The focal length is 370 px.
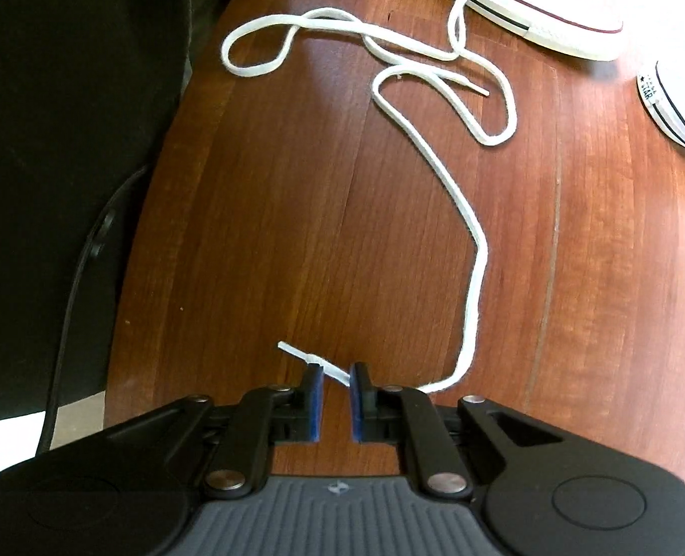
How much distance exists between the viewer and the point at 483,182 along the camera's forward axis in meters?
0.181

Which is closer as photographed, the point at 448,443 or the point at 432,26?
the point at 448,443

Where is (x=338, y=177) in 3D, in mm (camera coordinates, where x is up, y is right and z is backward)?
(49, -2, -178)

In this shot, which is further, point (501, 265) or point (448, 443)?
point (501, 265)

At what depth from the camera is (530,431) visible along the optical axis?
0.231ft

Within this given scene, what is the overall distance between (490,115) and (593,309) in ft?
0.408

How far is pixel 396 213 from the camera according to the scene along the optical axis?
17.9cm

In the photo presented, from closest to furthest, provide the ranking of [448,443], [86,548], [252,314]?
[86,548], [448,443], [252,314]

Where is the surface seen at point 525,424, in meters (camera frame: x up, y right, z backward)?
(-0.033, 0.041, -0.073)

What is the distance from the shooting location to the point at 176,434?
0.066m

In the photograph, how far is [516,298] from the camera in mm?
178

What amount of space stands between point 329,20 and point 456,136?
0.320 ft

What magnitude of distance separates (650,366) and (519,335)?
11.5 centimetres

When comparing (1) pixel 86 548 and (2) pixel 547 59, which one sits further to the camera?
(2) pixel 547 59

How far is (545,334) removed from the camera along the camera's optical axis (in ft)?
0.583

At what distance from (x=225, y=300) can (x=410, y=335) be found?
0.291 feet

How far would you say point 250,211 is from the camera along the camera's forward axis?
0.574ft

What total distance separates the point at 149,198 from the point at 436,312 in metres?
0.155

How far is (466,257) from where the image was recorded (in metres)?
0.179

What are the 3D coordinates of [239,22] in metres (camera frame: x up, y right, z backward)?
(0.155, -0.061, -0.184)

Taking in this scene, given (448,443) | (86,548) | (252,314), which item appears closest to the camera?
(86,548)

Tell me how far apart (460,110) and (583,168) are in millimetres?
85

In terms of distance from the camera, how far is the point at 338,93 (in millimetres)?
181
